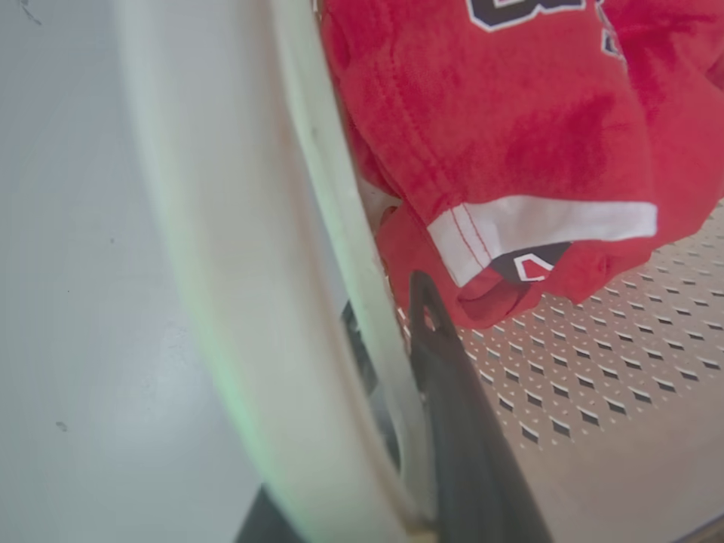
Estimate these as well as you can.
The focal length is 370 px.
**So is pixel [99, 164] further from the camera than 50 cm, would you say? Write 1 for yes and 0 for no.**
0

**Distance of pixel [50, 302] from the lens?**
Approximately 40.8 cm.

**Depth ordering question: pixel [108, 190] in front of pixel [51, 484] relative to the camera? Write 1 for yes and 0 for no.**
1

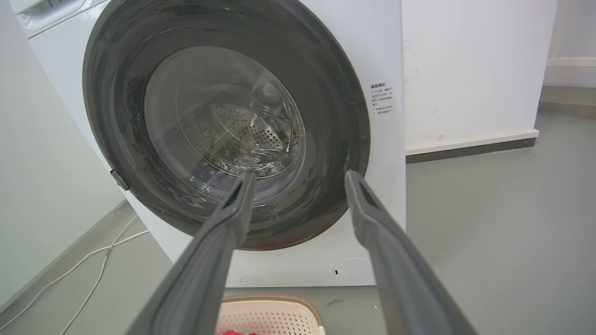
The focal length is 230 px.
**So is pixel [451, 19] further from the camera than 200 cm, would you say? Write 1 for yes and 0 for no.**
0

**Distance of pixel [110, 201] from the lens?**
Approximately 134.9 cm.

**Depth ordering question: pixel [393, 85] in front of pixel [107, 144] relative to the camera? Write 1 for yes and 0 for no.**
1

